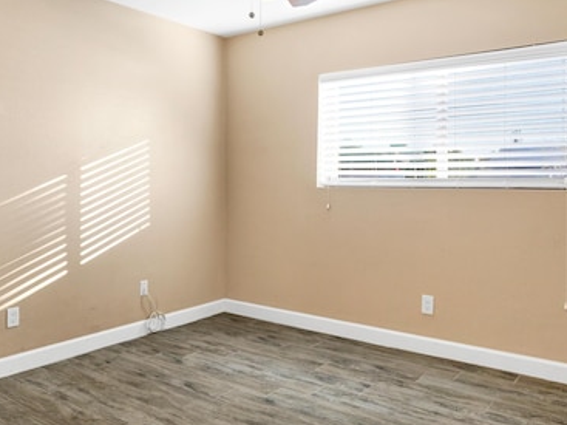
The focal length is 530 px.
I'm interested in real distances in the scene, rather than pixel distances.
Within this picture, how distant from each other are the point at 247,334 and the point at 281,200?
1.09 metres

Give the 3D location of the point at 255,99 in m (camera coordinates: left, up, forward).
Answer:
(0.24, 0.96, 4.47)

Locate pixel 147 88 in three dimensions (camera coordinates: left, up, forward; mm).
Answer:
(1032, 940, 3981)

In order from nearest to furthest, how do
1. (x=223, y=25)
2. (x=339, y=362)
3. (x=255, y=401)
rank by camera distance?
(x=255, y=401) → (x=339, y=362) → (x=223, y=25)

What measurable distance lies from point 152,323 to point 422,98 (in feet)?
8.43

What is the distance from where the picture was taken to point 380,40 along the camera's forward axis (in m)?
3.73

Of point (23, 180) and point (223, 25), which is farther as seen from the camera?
point (223, 25)

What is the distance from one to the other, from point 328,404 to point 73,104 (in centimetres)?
245

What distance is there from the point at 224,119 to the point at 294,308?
173 centimetres

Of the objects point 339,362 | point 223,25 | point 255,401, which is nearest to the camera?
point 255,401

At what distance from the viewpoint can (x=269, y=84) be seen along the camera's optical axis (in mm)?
4379

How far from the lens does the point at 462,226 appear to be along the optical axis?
3.46 meters

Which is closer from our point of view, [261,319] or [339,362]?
[339,362]

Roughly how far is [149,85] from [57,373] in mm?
2088

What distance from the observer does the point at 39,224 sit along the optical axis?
333 centimetres

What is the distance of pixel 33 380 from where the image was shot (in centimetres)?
313

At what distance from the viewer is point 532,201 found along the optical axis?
319cm

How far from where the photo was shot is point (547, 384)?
3129 millimetres

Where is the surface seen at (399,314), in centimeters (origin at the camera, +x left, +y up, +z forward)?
(-81, -70, 377)

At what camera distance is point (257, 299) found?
4552mm

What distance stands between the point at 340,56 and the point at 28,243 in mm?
2508

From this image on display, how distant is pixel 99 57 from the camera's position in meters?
3.63
